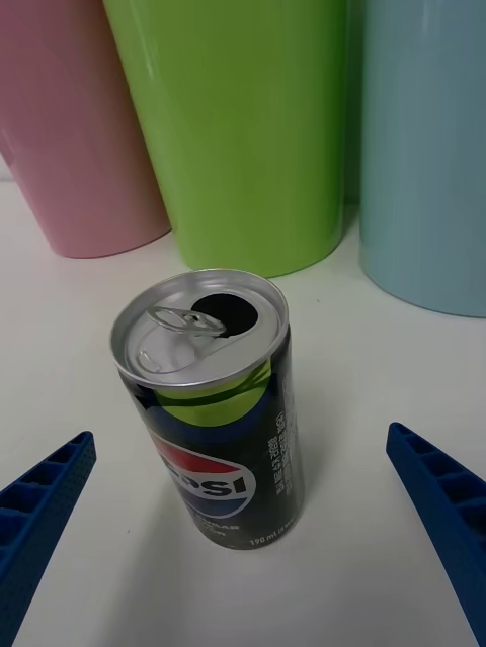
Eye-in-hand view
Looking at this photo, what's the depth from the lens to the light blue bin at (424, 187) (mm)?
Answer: 213 millimeters
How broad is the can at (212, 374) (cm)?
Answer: 4.5 centimeters
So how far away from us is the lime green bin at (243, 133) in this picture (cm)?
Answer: 23.9 centimeters
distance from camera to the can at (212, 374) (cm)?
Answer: 9.8 centimeters
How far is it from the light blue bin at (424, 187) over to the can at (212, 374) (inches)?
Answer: 7.0 inches
